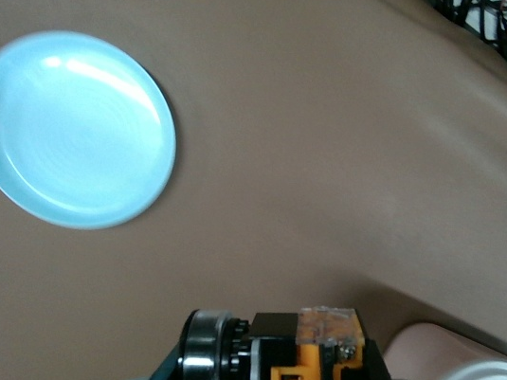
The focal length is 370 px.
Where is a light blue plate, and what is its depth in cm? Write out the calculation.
Position in the image: (84, 129)
Edge pixels: (84, 35), (84, 227)
Apparent span = 227 − 35 = 192 px
Real span ≈ 18.8 cm
Depth = focal length × real span ÷ apparent span = 370 × 18.8 ÷ 192 = 36.2 cm
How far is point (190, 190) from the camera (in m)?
0.405
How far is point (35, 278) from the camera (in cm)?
39.8
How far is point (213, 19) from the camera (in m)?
0.373
